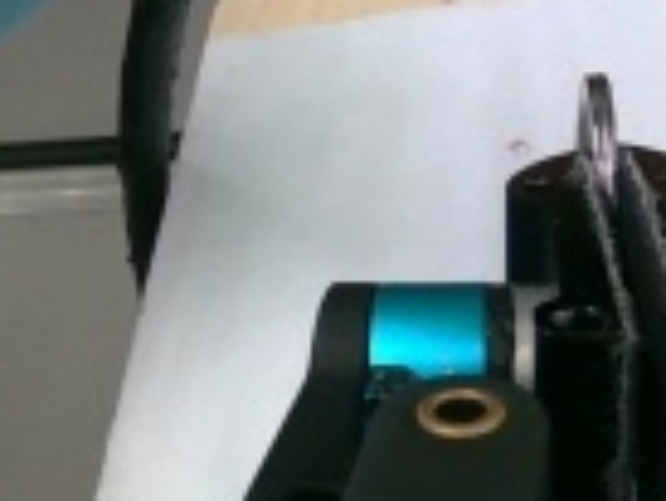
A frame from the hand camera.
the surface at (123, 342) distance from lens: 1.486 metres
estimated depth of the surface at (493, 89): 0.473 metres
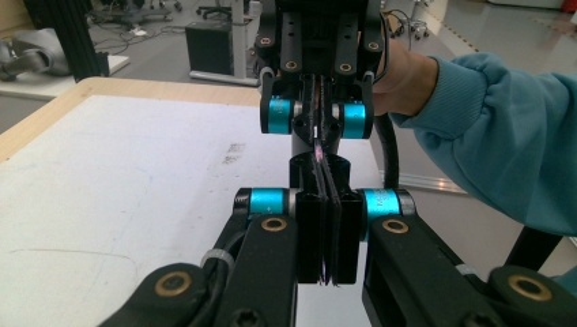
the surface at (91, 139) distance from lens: 0.438 metres
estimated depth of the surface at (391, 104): 0.243 metres
